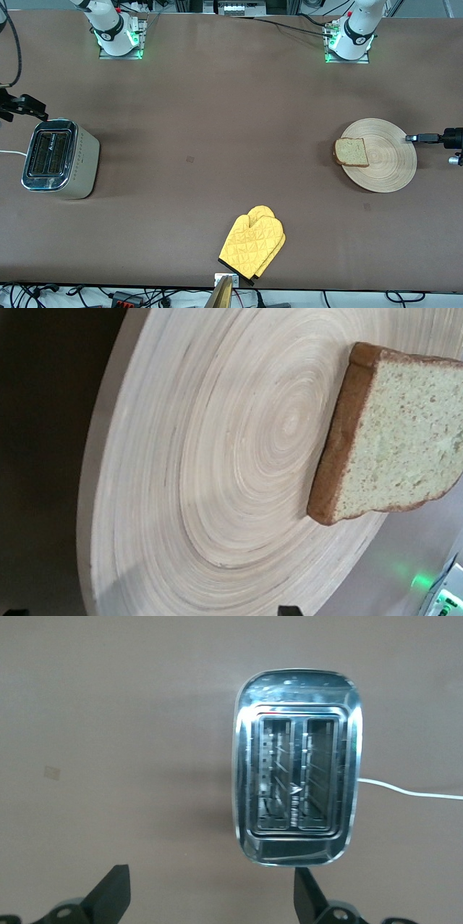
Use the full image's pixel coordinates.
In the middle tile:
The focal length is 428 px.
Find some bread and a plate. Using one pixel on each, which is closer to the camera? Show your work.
Bread: pixel (406, 444), depth ≈ 28.1 cm
Plate: pixel (212, 461), depth ≈ 19.9 cm
Comparison: 19.9 < 28.1
Closer: plate
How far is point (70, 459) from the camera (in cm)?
15.9
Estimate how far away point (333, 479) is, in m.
0.269
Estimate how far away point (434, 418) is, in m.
0.283
